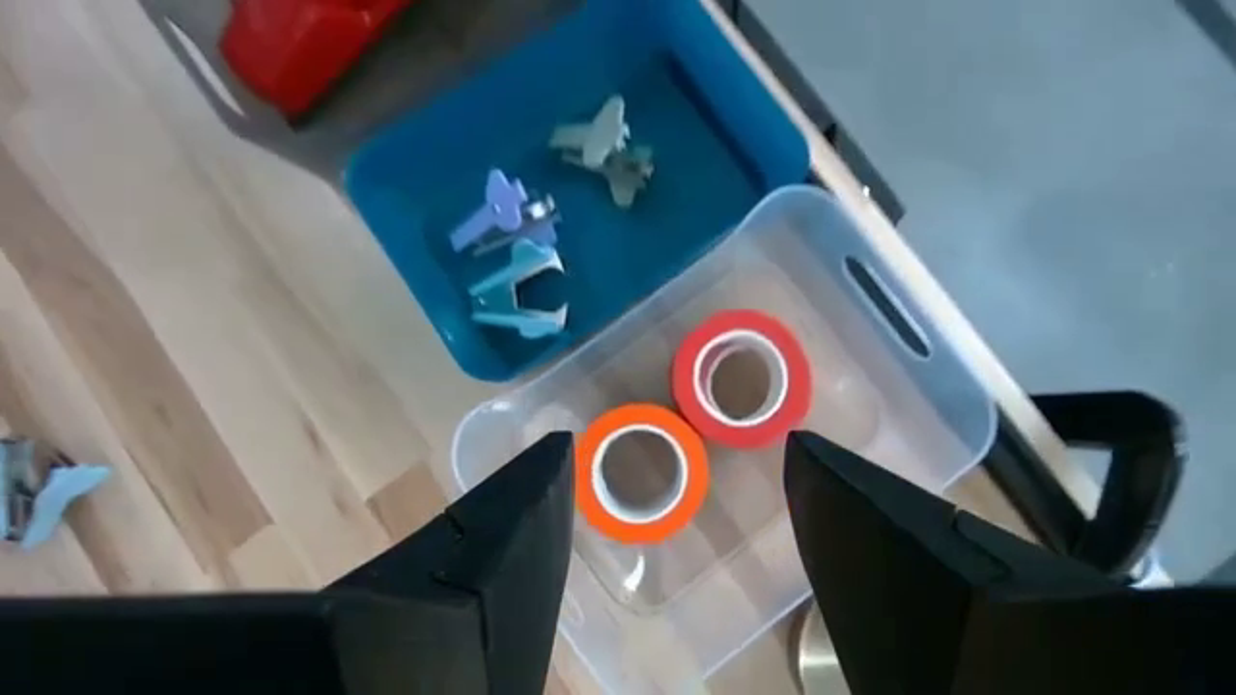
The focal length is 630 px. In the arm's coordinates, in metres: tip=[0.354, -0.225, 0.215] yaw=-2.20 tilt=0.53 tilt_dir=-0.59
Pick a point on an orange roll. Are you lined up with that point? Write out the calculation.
Orange roll: at (638, 473)
Where the gripper would land: (663, 453)
Error right in the picture ≈ -0.012 m
Error up in the picture ≈ -0.010 m
Picture right, in the arm's axes = (cos(yaw), sin(yaw)) = (cos(-2.20), sin(-2.20)) = (-0.589, -0.808)
Picture up, in the arm's axes = (-sin(yaw), cos(yaw)) = (0.808, -0.589)
Move = error right · picture right + error up · picture up = -0.012 · (-0.589, -0.808) + (-0.010) · (0.808, -0.589) = (-0.001, 0.016) m
Goal = tip + move = (0.354, -0.225) + (-0.001, 0.016) = (0.353, -0.209) m
Length of the move = √((-0.001)² + 0.016²) = 0.016 m
Lined up (within 0.02 m)? 0.016 < 0.02, so yes
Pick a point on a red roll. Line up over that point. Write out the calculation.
Red roll: at (738, 379)
Where the gripper would land: (663, 453)
Error right in the picture ≈ 0.036 m
Error up in the picture ≈ 0.035 m
Picture right, in the arm's axes = (cos(yaw), sin(yaw)) = (cos(-2.20), sin(-2.20)) = (-0.589, -0.808)
Picture up, in the arm's axes = (-sin(yaw), cos(yaw)) = (0.808, -0.589)
Move = error right · picture right + error up · picture up = 0.036 · (-0.589, -0.808) + 0.035 · (0.808, -0.589) = (0.007, -0.050) m
Goal = tip + move = (0.354, -0.225) + (0.007, -0.050) = (0.361, -0.275) m
Length of the move = √(0.007² + (-0.050)²) = 0.050 m
Lined up already (within 0.02 m)? 0.050 ≥ 0.02, so no
